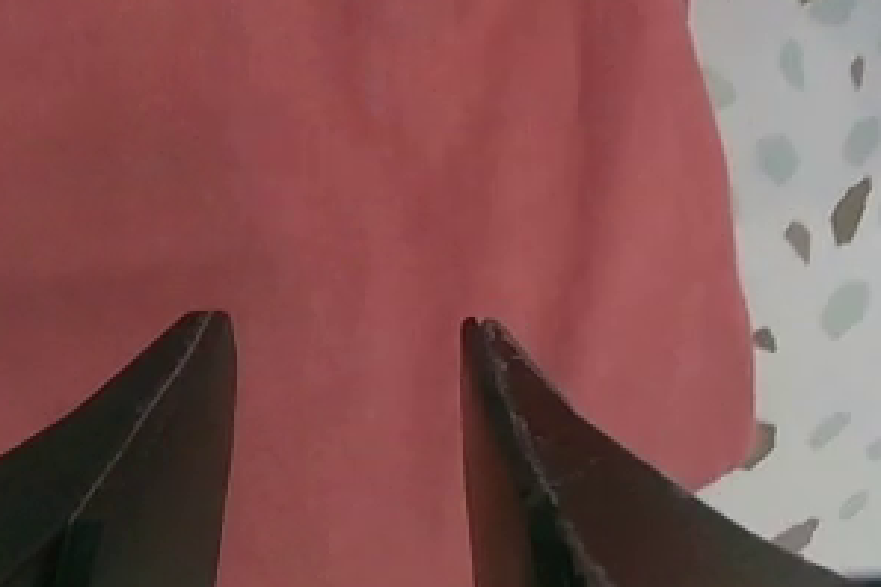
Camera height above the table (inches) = 8.8
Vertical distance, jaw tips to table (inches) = 3.6
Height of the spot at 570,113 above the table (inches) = 1.5
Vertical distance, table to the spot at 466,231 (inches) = 1.4
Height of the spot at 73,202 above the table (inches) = 1.2
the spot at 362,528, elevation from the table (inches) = 1.4
